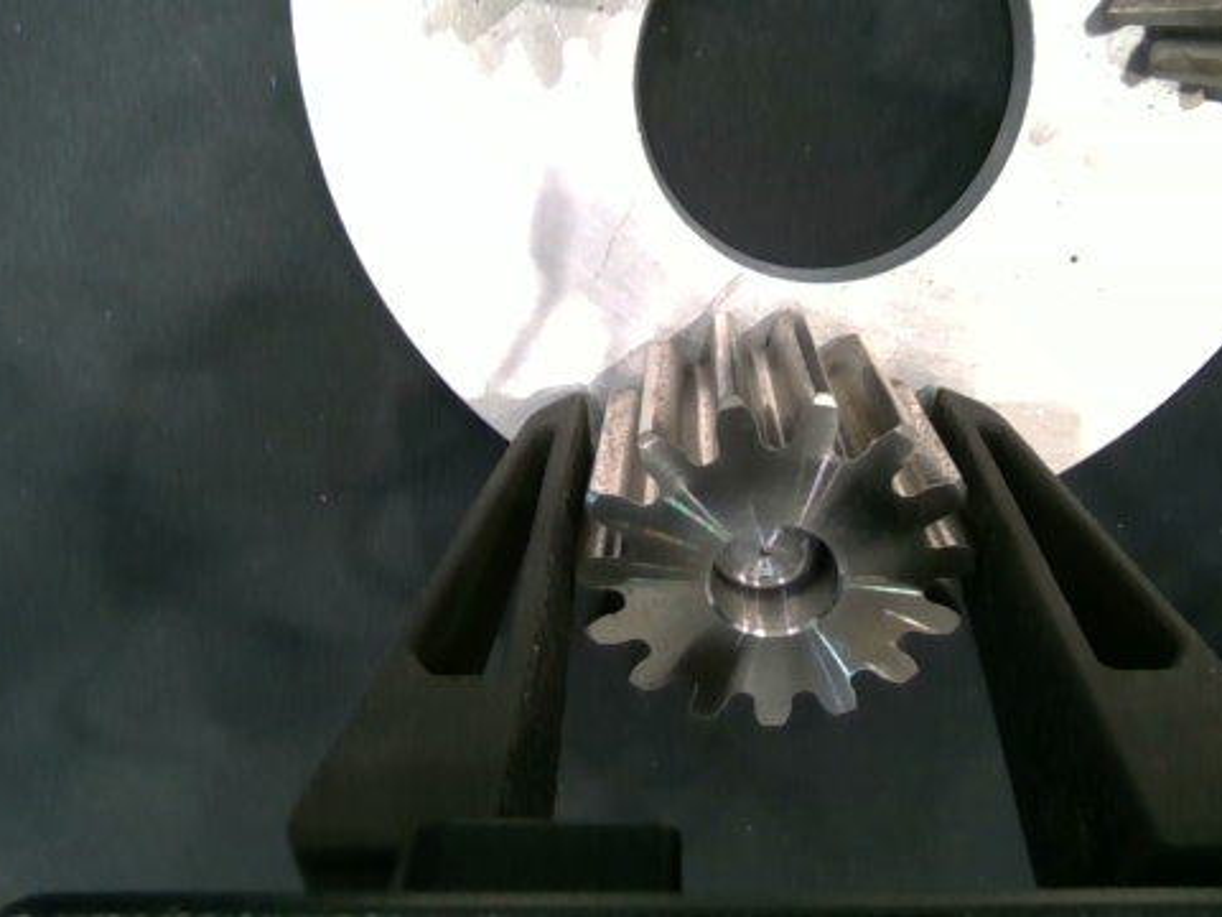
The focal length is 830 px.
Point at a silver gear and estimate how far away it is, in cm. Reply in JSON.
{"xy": [775, 497], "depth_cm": 10.1}
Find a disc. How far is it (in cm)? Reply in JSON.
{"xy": [1113, 243], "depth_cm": 11.4}
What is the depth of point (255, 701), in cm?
16.8
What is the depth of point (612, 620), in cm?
10.9
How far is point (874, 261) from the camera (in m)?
0.120
